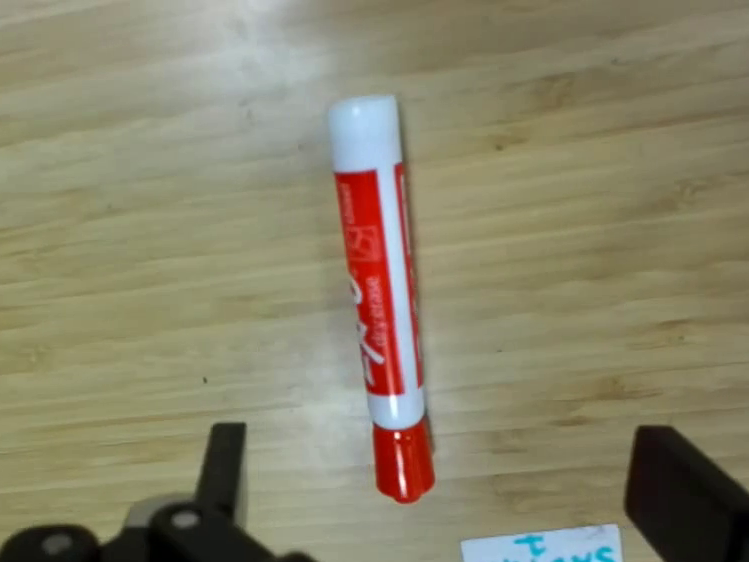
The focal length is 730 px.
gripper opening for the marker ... 1.7 cm
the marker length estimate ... 12.2 cm
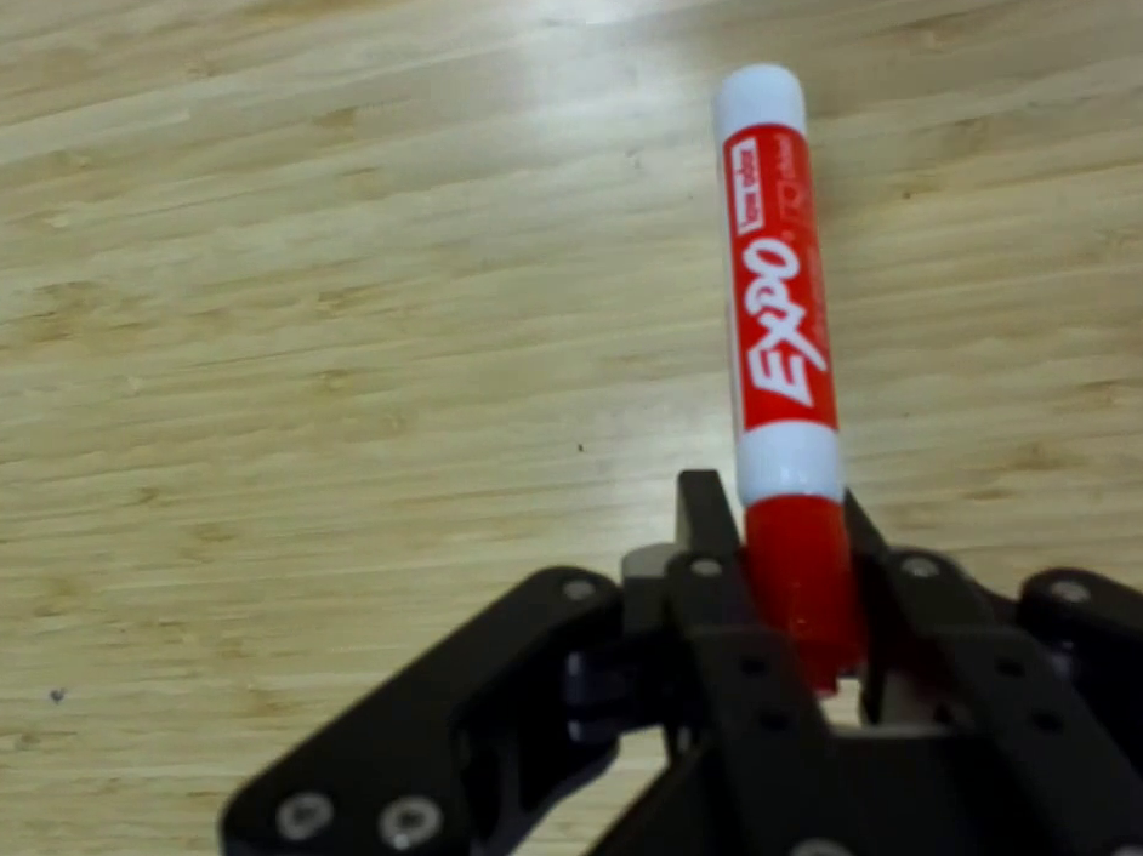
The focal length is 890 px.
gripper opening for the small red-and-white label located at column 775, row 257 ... 1.6 cm
